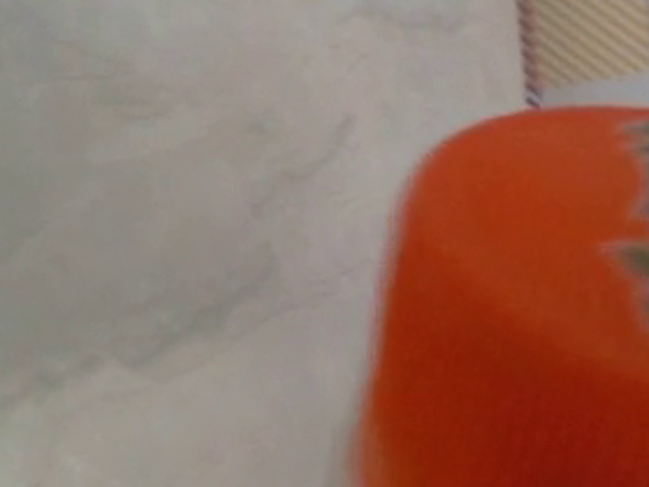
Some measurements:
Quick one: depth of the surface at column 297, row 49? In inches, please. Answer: 15.9 inches.
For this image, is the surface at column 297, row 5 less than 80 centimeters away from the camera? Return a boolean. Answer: True
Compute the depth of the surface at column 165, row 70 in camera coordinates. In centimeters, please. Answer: 33.1 centimeters.
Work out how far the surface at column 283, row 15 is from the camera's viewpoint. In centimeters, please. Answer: 39.7 centimeters.
